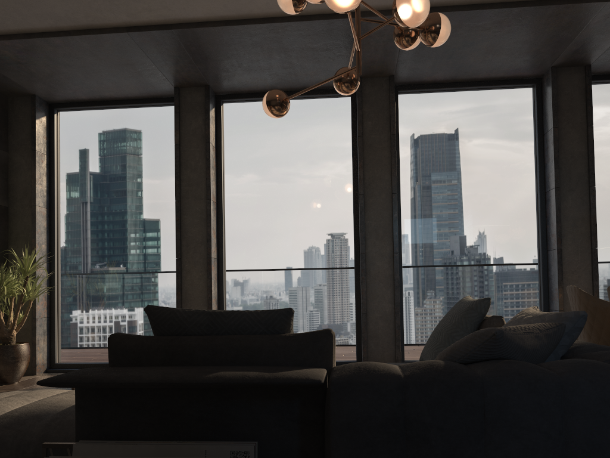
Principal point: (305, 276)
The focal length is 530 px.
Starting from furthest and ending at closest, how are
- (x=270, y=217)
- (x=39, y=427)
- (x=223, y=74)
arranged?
(x=270, y=217) → (x=223, y=74) → (x=39, y=427)

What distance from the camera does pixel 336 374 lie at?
1521 mm

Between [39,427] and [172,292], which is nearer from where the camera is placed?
[39,427]

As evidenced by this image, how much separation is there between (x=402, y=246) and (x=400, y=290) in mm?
463

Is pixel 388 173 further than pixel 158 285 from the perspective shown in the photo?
No

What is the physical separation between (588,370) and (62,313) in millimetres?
5640

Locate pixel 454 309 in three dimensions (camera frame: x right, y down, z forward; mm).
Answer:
(831, 180, 2918)

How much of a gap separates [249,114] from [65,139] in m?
2.12

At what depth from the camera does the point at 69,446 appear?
1.67m

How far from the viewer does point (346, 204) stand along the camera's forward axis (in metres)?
5.63

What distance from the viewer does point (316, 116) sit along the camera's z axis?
5689 millimetres

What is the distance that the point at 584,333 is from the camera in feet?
11.2

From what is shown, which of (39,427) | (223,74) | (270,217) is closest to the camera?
(39,427)

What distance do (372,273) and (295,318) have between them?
0.98m

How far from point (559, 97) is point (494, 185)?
1028 mm

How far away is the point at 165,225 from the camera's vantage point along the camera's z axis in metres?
5.80

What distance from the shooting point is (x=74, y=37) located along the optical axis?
4.44 metres

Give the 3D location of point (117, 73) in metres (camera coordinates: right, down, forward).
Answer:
(-1.84, -2.00, 5.18)

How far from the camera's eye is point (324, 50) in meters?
4.76

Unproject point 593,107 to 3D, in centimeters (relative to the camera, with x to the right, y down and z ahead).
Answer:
(298, -175, 544)

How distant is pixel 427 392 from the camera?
145cm

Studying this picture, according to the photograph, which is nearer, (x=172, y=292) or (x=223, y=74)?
(x=223, y=74)

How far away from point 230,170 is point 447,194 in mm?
2337
